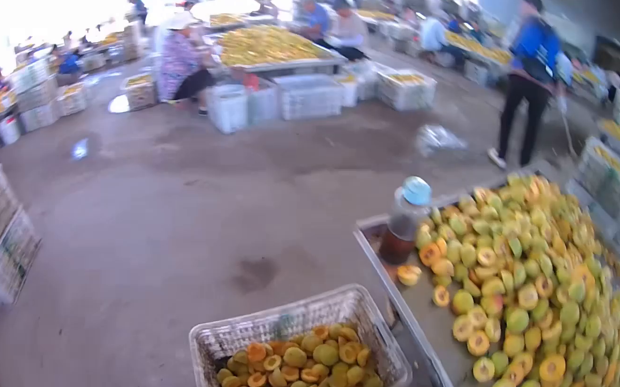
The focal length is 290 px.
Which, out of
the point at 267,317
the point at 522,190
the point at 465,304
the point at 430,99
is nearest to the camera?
the point at 465,304

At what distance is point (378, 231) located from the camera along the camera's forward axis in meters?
0.827

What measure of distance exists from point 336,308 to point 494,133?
2.288m

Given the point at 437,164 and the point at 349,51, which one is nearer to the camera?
the point at 437,164

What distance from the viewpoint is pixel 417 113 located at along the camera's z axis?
2537 millimetres

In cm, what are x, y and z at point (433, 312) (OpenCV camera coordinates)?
(35.1, 33.2, 70.4)

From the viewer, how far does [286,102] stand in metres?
2.283

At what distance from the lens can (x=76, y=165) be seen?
5.579 ft

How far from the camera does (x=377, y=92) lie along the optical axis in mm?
2765

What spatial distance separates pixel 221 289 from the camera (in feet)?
3.686

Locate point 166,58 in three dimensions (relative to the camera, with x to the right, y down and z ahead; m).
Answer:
(-1.316, -1.256, 2.235)

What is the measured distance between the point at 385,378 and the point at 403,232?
47.9 centimetres

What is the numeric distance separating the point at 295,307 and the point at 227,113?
5.632 ft

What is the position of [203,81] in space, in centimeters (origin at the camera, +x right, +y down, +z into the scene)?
(-92.3, -98.3, 228.6)

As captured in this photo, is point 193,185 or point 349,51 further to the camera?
point 349,51

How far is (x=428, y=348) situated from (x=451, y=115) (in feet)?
8.268

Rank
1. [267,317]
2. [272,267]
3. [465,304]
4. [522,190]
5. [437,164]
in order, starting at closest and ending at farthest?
[465,304]
[267,317]
[522,190]
[272,267]
[437,164]

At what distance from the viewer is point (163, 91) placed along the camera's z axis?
232.6cm

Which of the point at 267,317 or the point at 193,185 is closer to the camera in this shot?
the point at 267,317

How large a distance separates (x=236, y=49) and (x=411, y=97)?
176.6 centimetres

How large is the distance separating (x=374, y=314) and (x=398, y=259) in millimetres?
182

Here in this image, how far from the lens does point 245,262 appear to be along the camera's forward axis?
4.021ft

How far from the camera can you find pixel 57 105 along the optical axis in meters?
2.130
